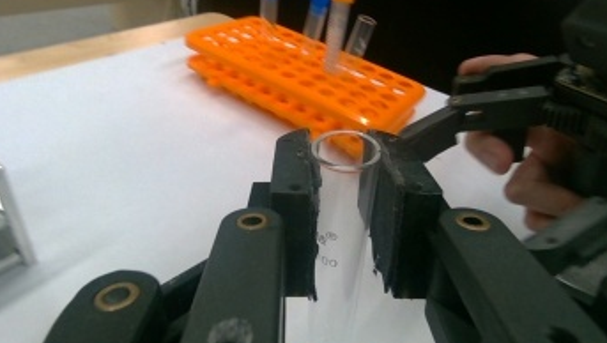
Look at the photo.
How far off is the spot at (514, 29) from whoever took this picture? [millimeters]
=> 905 millimeters
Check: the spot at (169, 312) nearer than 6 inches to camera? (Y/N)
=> Y
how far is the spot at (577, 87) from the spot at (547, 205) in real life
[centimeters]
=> 6.7 centimeters
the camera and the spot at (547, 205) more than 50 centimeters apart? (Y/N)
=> N
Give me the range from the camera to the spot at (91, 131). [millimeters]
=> 331 millimeters
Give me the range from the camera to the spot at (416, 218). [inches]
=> 3.1 inches
